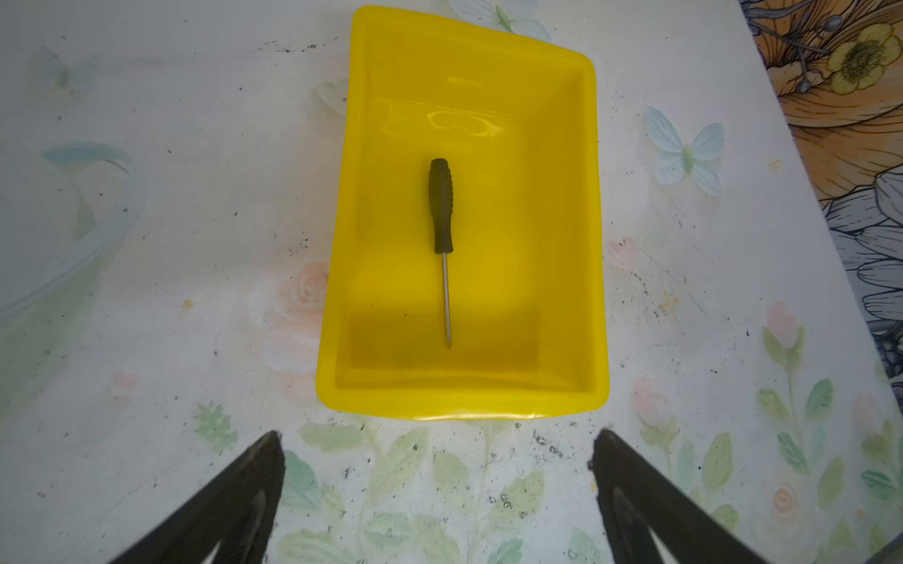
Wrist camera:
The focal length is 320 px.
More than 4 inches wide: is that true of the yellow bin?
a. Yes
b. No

a

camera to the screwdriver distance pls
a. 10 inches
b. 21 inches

a

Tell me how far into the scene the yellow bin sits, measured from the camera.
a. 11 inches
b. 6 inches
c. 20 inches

a

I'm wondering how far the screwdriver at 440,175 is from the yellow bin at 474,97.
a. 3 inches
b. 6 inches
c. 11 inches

a

